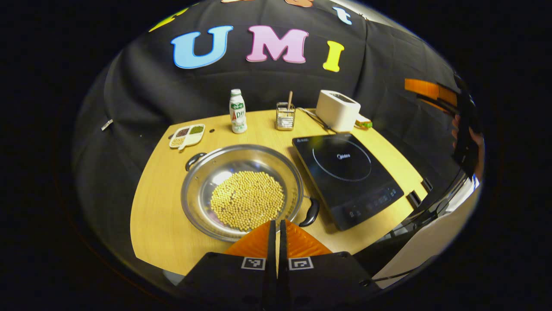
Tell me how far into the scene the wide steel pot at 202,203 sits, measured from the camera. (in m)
From where the picture was taken, the wide steel pot at 202,203 is about 0.280 metres away.
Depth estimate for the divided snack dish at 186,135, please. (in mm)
The distance between the lens and the divided snack dish at 186,135 is 512 millimetres.
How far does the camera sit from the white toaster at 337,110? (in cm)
The white toaster at 337,110 lies at roughly 51.3 centimetres from the camera.
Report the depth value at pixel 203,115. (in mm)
Along the camera's viewing axis, pixel 203,115 is 692 millimetres out.
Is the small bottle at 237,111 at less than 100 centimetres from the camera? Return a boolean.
true
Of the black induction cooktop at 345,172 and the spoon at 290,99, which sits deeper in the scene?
Out of the black induction cooktop at 345,172 and the spoon at 290,99, the one further from the camera is the spoon.
